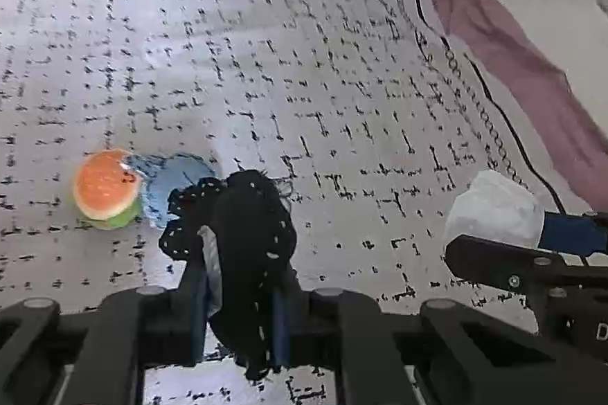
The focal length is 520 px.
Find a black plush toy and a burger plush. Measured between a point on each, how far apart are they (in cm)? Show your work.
Black plush toy: pixel (246, 230), depth ≈ 13.0 cm
Burger plush: pixel (106, 188), depth ≈ 34.5 cm
Difference across the image ≈ 9.4 cm
Depth difference = 34.5 - 13.0 = 21.5 cm
Total distance = √(difference across the image² + depth difference²) = √(9.4² + 21.5²) = 23.5 cm
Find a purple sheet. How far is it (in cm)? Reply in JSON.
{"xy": [523, 70], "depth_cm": 55.3}
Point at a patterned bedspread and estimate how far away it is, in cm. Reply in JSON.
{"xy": [121, 57], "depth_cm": 48.6}
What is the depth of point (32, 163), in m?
0.387
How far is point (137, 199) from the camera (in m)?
0.348
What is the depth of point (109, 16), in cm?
53.0
